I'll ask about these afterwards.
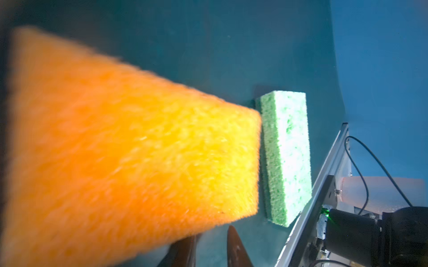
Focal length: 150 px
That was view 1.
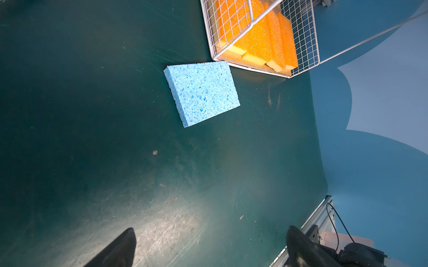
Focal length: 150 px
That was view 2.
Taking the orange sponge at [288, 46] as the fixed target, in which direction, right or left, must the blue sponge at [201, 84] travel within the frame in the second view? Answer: right
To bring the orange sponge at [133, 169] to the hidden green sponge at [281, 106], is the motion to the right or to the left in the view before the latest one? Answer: right
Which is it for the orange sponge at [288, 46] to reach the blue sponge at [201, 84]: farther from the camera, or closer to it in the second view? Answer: closer
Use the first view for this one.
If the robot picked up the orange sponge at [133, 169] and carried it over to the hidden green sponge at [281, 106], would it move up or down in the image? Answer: up
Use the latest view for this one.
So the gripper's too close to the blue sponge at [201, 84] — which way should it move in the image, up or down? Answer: down
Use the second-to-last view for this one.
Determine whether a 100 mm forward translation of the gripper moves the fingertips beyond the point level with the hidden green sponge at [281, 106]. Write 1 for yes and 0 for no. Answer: 1
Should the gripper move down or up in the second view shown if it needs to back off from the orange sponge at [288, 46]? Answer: down
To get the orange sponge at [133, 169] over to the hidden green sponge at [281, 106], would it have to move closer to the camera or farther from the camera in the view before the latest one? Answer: farther
